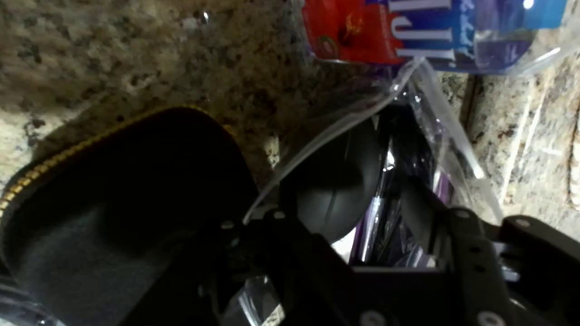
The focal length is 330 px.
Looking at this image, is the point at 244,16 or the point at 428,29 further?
the point at 244,16

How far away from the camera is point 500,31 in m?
0.124

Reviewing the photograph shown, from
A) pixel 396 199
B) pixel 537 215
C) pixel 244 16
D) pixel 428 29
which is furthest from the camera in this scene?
pixel 537 215

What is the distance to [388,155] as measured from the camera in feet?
0.701

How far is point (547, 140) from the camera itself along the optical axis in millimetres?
212

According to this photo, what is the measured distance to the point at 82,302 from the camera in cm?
12.9

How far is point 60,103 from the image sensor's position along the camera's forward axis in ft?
0.497

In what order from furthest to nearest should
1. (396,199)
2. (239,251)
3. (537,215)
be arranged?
(537,215) > (396,199) > (239,251)

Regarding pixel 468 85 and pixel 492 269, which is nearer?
pixel 492 269

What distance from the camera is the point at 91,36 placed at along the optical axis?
0.151 m

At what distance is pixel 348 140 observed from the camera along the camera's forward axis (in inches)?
6.68

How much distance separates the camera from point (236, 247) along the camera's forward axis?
11.2 centimetres

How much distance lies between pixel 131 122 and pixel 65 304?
0.076m

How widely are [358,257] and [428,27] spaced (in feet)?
0.478

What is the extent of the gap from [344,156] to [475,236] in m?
0.077

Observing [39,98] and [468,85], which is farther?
[468,85]

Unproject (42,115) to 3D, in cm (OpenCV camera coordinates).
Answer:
(-11.2, -2.2, 14.9)

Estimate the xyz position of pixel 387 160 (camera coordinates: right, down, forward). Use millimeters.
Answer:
(61, -2, 214)

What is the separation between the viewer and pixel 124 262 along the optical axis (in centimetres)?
13.3

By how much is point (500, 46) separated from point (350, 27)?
71 mm

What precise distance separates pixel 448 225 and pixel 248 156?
135 mm

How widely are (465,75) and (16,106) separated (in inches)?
9.69

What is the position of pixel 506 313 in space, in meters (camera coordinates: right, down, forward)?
(0.045, 0.032, 0.070)
